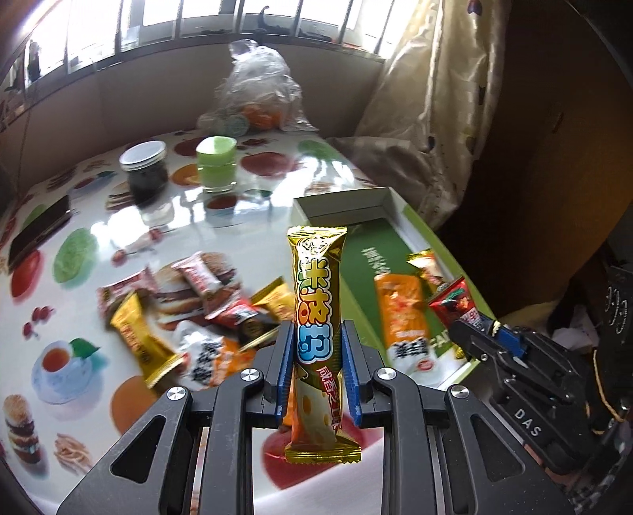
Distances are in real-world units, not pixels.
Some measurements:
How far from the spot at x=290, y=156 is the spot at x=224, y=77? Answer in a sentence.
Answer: The 3D distance between the spot at x=224, y=77 and the spot at x=290, y=156 comes to 289 mm.
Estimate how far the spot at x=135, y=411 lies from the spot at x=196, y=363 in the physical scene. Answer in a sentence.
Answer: The actual distance between the spot at x=196, y=363 and the spot at x=135, y=411 is close to 75 mm.
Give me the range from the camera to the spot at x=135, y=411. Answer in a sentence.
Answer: In camera coordinates, the spot at x=135, y=411 has a depth of 130 mm.
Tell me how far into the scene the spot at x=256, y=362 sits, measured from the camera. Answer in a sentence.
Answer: The picture puts the spot at x=256, y=362 at a depth of 88 mm.
